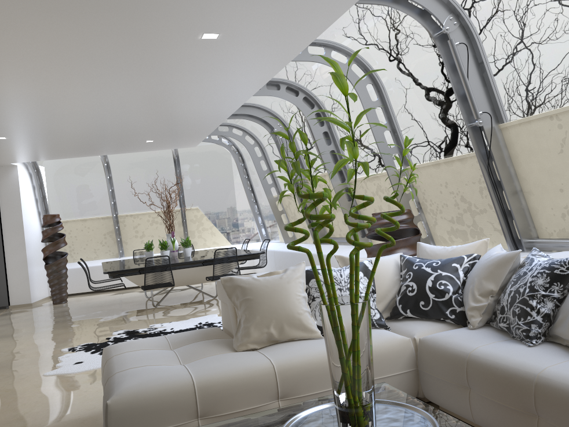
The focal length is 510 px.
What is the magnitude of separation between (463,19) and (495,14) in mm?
316

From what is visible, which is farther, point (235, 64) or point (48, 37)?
point (235, 64)

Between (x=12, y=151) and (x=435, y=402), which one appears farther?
(x=12, y=151)

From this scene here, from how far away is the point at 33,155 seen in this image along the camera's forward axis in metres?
9.54

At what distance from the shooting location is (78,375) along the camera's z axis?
15.8 feet

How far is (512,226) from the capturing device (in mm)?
4842

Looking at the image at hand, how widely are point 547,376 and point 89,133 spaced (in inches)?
291

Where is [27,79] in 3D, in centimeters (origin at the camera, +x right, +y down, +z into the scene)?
(-253, -132, 506)

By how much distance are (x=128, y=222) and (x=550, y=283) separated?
10.5 m

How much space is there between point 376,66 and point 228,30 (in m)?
2.28

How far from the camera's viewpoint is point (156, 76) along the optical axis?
5431 millimetres

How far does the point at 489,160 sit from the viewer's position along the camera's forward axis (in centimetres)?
478

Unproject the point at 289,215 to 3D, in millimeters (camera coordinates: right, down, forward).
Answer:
(100, 47, 10476)

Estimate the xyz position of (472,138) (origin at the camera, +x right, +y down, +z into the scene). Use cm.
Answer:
(172, -69, 472)

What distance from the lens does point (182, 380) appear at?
277 centimetres

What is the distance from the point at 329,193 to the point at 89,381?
350 centimetres

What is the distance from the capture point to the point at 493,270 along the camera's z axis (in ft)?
10.4

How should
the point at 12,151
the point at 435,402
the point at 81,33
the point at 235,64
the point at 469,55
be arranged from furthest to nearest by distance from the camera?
the point at 12,151 → the point at 235,64 → the point at 469,55 → the point at 81,33 → the point at 435,402

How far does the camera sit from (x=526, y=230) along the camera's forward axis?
479cm

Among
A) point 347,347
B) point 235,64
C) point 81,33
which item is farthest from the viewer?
point 235,64

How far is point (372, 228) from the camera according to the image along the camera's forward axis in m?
5.35

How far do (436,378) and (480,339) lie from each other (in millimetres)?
353

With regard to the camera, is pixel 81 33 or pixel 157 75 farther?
pixel 157 75
